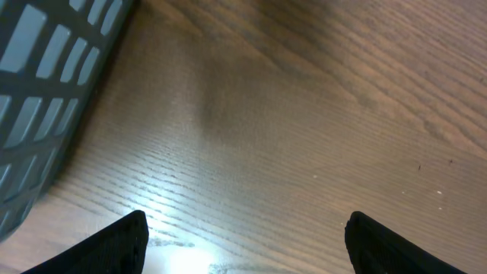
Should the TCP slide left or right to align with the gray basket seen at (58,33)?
The answer is left.

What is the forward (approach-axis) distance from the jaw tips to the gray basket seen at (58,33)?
Around 0.052 metres to go.

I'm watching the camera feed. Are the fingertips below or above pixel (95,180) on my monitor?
The fingertips appear below pixel (95,180) in the image.

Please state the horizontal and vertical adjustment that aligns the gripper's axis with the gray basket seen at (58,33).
The gripper should go 0.086 metres to the left and 0.065 metres up.

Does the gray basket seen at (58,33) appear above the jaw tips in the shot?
Yes.

